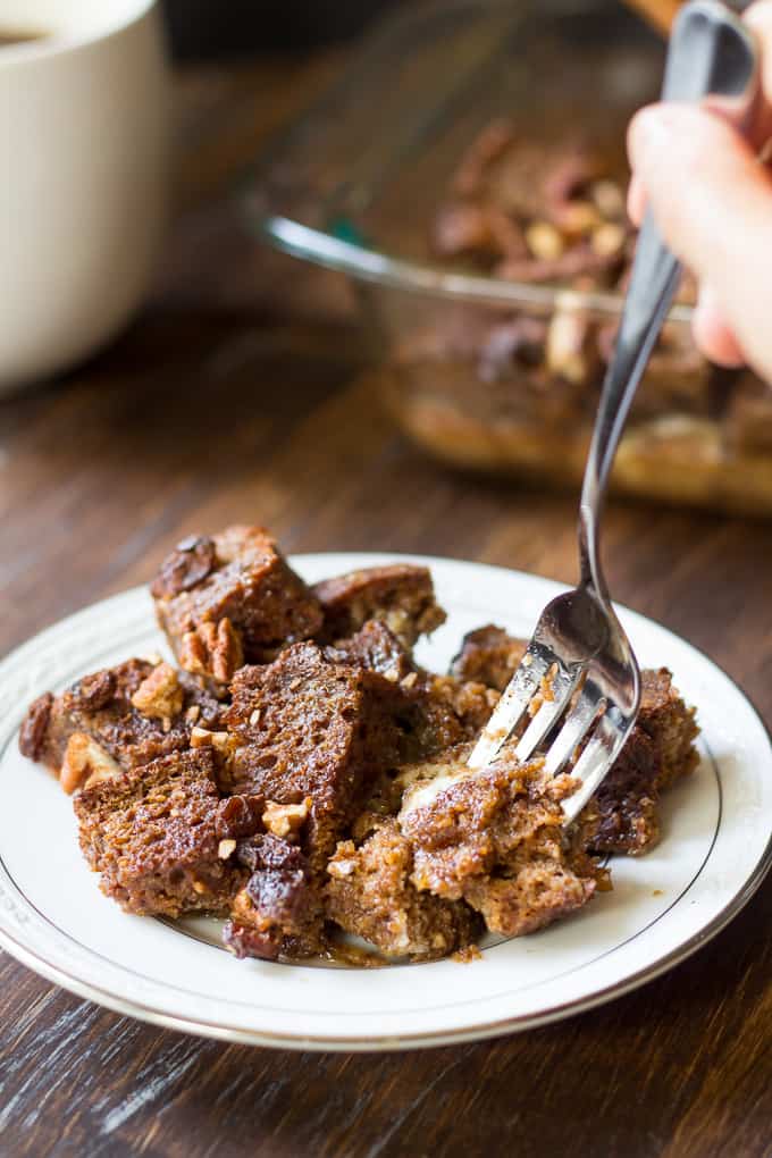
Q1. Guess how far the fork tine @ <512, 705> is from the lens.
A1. 48.2 centimetres

